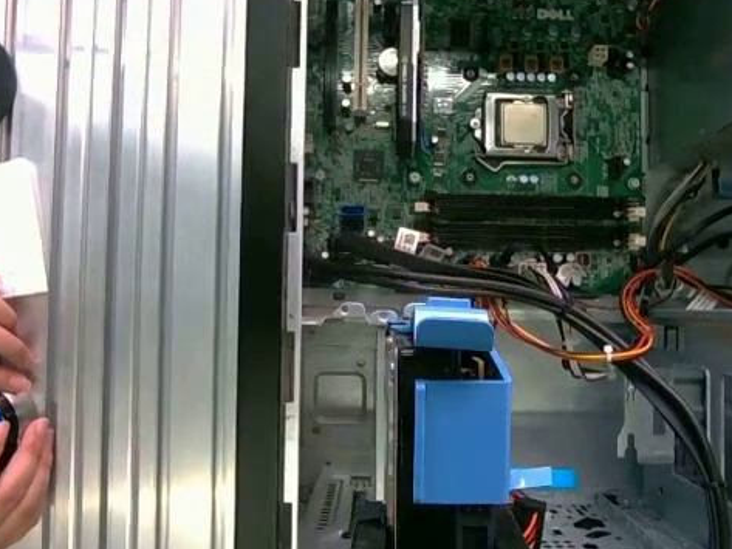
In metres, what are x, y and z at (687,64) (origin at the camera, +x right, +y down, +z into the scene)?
(0.207, -0.136, 0.382)

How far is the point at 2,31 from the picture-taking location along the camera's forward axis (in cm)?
46.0

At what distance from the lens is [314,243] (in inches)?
16.85

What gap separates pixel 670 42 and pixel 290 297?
324 mm

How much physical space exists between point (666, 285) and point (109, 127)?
405 millimetres

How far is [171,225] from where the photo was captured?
1.472ft

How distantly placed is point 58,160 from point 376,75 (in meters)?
0.238

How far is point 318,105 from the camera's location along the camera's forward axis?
433mm

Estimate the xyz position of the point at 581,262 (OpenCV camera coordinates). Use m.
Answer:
(0.149, -0.009, 0.416)

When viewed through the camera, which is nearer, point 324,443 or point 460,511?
point 460,511

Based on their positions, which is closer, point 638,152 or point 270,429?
point 270,429

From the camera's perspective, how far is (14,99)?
1.499 ft

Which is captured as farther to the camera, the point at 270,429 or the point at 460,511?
the point at 270,429

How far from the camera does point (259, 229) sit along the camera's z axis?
27.2 cm

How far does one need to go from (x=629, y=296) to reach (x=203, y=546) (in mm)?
341

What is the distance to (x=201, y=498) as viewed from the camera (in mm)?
436

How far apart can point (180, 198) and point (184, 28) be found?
0.126 meters

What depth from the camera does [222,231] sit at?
446 millimetres

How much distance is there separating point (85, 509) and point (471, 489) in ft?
1.340

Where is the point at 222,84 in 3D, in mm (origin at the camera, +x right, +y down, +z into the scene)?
(-104, -139, 454)

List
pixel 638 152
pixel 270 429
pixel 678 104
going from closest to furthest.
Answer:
pixel 270 429, pixel 678 104, pixel 638 152

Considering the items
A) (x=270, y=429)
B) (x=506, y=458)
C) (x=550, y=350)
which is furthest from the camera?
(x=550, y=350)

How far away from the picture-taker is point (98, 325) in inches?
17.55
